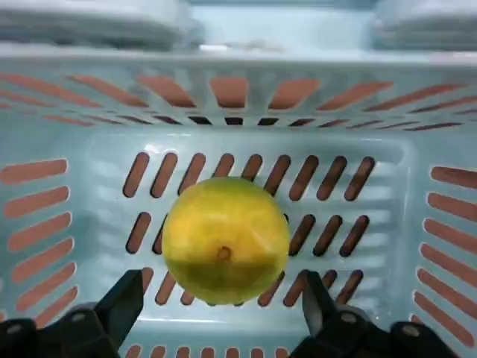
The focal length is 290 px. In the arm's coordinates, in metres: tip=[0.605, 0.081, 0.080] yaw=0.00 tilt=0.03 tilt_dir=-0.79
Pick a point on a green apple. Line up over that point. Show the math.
Green apple: pixel (226, 241)
Spot straight below the gripper: (225, 266)
Error right in the picture ≈ 0.001 m
Error up in the picture ≈ 0.015 m
Picture right, in the arm's axes = (cos(yaw), sin(yaw)) = (cos(0.00), sin(0.00)) = (1.000, 0.000)
Picture up, in the arm's axes = (-sin(yaw), cos(yaw)) = (0.000, 1.000)
Move = error right × picture right + error up × picture up = 0.001 × (1.000, 0.000) + 0.015 × (0.000, 1.000) = (0.001, 0.015) m
New position = tip + move = (0.605, 0.081) + (0.001, 0.015) = (0.606, 0.096) m
Length of the move = √(0.001² + 0.015²) = 0.015 m
Lined up before the move (within 0.02 m)? 0.015 < 0.02, so yes
